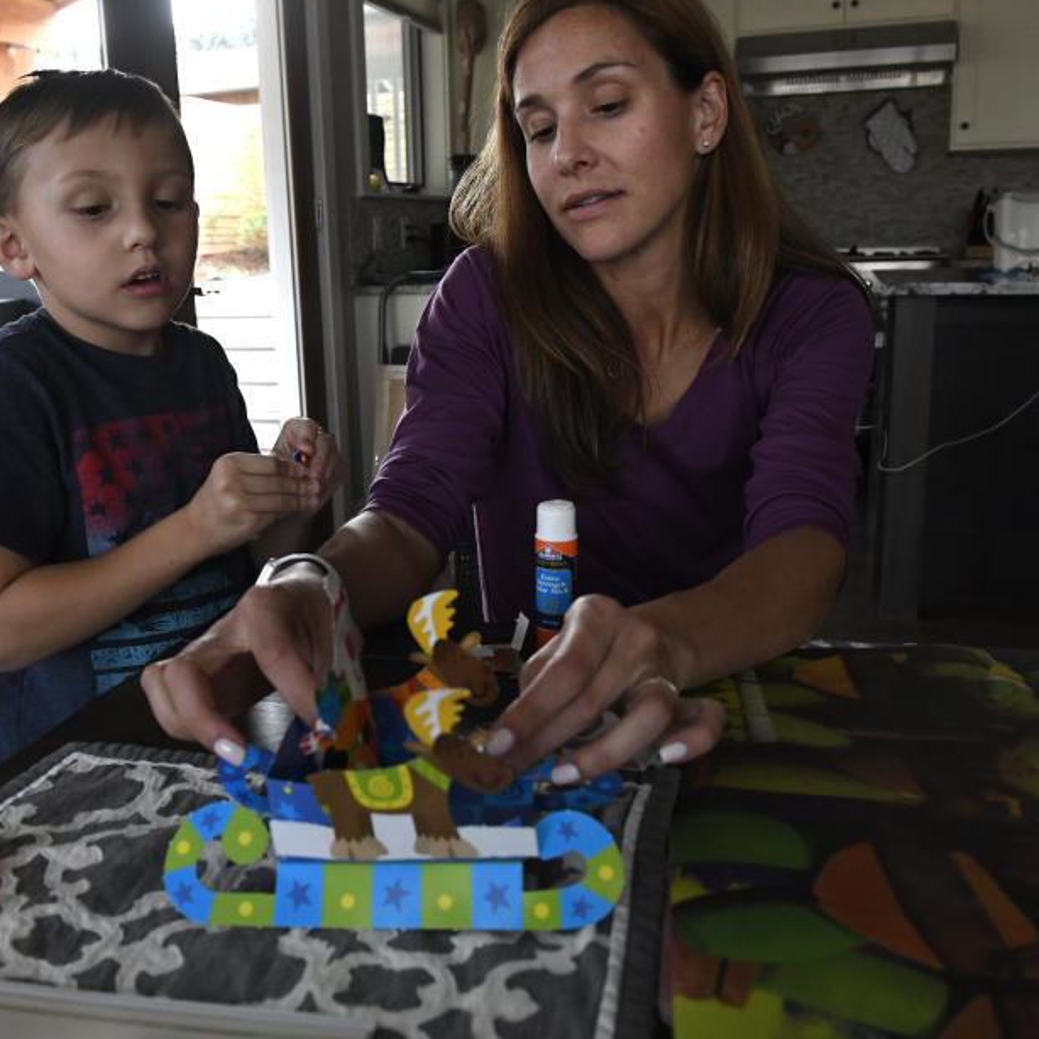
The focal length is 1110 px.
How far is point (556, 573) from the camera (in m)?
0.821
